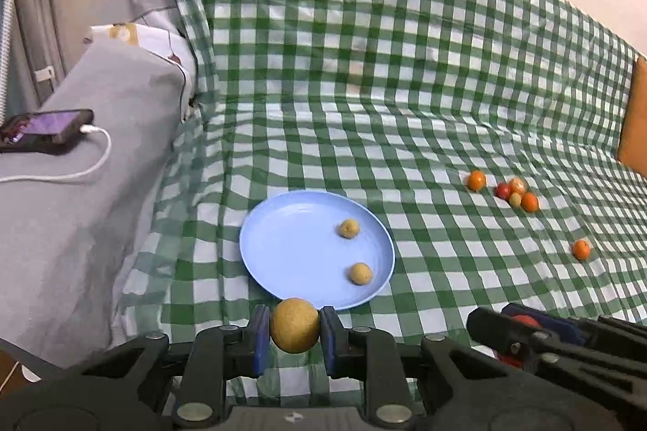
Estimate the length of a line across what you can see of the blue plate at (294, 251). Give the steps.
True span ≈ 19.7 cm
Edge pixels: (241, 229), (393, 268)
Apparent span = √((393 − 241)² + (268 − 229)²) = 157 px
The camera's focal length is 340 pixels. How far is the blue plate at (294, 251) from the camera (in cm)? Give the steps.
Depth = focal length × true span / apparent span = 340 × 19.7 / 157 = 42.7 cm
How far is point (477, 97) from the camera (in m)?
0.728
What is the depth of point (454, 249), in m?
0.466
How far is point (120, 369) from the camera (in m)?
0.078
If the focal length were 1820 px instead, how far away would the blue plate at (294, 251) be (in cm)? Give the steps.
Depth = focal length × true span / apparent span = 1820 × 19.7 / 157 = 228.4 cm
